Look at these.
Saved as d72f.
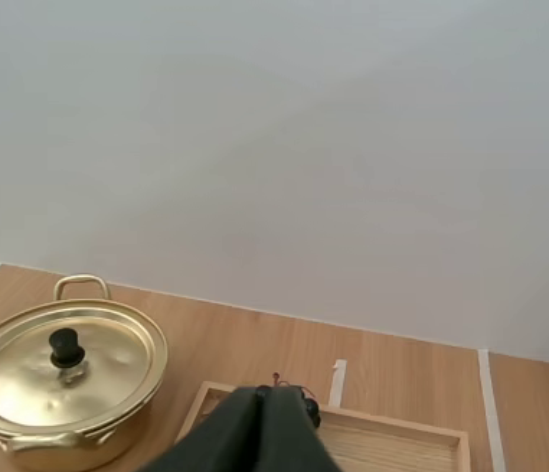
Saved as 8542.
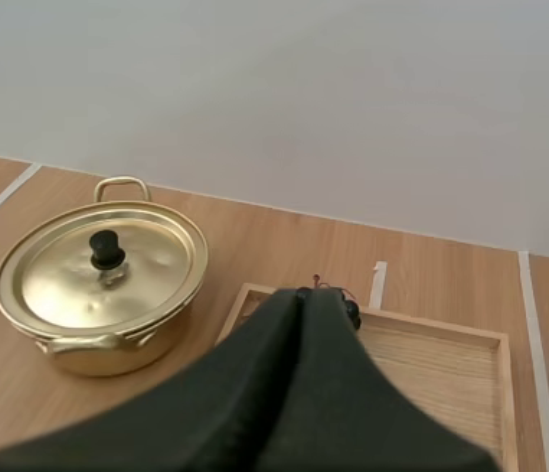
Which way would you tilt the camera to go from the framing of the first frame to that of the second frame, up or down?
down
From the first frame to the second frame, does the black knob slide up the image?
yes
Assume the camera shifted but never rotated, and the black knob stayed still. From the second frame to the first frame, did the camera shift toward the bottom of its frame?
no
